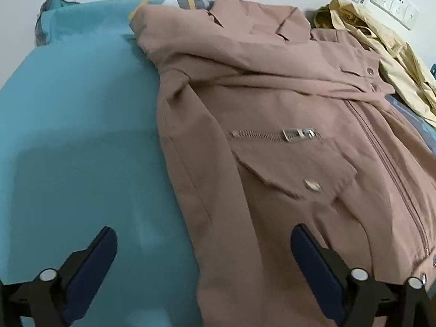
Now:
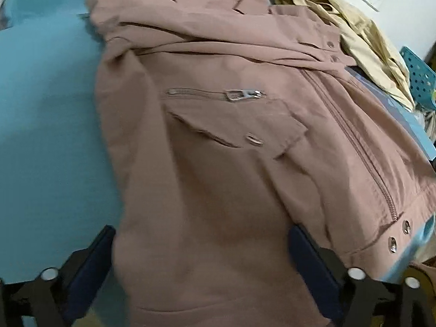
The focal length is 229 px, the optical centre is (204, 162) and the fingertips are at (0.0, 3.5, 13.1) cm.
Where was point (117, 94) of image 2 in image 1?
[182, 136]
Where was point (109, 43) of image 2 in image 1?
[165, 75]
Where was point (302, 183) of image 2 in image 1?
[353, 229]
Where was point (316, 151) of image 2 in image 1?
[366, 194]
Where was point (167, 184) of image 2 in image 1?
[240, 238]
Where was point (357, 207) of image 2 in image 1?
[397, 248]
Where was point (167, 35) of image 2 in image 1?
[221, 68]
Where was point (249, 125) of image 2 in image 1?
[305, 169]
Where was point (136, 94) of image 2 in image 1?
[203, 138]
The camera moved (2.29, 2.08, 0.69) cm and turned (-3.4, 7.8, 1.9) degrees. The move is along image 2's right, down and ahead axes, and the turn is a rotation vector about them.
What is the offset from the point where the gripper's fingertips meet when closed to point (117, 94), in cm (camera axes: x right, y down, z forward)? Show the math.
Match in image 1: (182, 136)
Lens distortion: too large to triangulate
Depth ≈ 15.3 cm
Right of the camera ≈ -6.3 cm
Down from the camera ≈ -5.0 cm
From the fingertips = (right, down, depth) - fingertips = (-6.3, -5.0, 15.3) - (0.0, 3.5, 13.1) = (-6.3, -8.5, 2.2) cm
Is that point where the fingertips would close? no
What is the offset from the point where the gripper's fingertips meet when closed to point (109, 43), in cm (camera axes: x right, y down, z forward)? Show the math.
Match in image 1: (165, 75)
Lens distortion: too large to triangulate
Depth ≈ 18.1 cm
Right of the camera ≈ -8.9 cm
Down from the camera ≈ -11.2 cm
From the fingertips = (right, down, depth) - fingertips = (-8.9, -11.2, 18.1) - (0.0, 3.5, 13.1) = (-8.9, -14.7, 5.0) cm
Is that point where the fingertips would close? no
